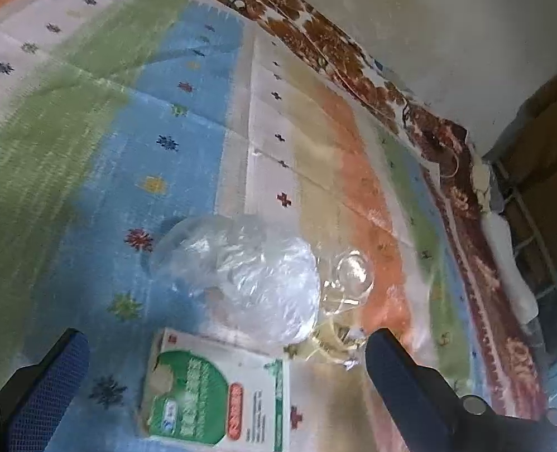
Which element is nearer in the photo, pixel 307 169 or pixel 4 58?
pixel 4 58

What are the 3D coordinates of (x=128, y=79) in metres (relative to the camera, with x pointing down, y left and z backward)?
(-0.166, 0.161, -0.330)

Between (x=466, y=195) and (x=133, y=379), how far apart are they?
1.165 m

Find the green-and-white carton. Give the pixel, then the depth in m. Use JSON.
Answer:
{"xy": [215, 399], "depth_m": 0.184}

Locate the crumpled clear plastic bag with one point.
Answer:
[250,283]

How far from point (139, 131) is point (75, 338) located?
0.257 m

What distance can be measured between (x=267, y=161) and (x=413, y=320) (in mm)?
300

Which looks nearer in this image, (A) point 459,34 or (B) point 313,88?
(B) point 313,88

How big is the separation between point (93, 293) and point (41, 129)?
152 mm

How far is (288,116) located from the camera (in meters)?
0.511

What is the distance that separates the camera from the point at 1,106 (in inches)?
8.16

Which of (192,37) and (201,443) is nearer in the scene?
(201,443)

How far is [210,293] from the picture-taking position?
8.89 inches

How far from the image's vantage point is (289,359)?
273 mm

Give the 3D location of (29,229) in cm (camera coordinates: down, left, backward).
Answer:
(0.1, 16.3, -18.4)

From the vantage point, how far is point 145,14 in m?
0.437

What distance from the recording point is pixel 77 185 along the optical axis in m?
0.228

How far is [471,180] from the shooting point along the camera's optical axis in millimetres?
1095

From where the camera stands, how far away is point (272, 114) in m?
0.484
